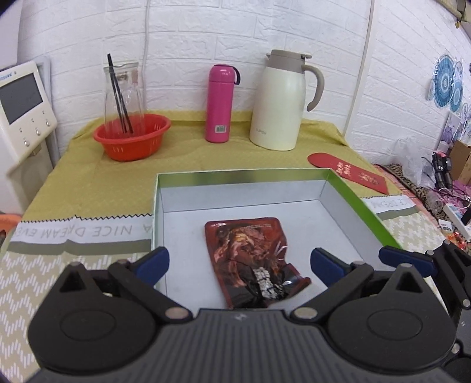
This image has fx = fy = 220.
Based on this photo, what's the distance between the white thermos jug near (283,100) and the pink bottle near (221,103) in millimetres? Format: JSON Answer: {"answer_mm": 149}
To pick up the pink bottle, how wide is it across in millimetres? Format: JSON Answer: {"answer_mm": 63}
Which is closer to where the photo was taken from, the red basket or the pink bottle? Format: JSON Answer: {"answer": "red basket"}
